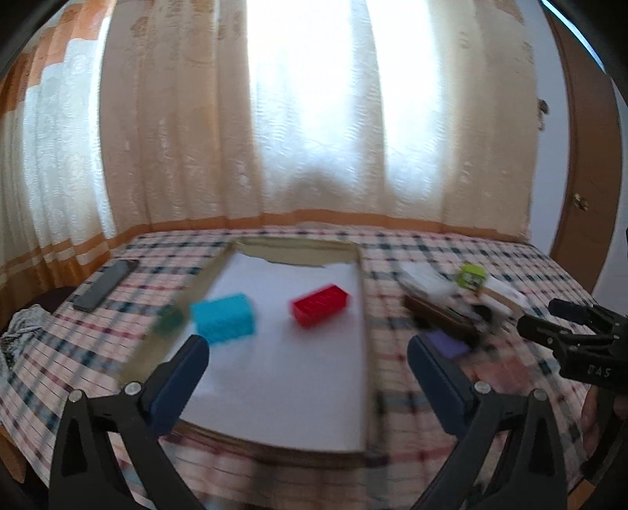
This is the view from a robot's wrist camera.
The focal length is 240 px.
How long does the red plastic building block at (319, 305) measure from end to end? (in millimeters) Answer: 72 mm
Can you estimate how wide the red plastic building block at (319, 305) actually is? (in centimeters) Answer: 3.9 cm
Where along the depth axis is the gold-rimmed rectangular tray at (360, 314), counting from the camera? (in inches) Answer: 10.8 in
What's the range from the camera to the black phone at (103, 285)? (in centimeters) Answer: 31.5 cm
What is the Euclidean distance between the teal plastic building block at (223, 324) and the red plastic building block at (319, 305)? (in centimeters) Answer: 10.6 cm
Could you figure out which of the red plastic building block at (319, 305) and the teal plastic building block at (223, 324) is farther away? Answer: the red plastic building block
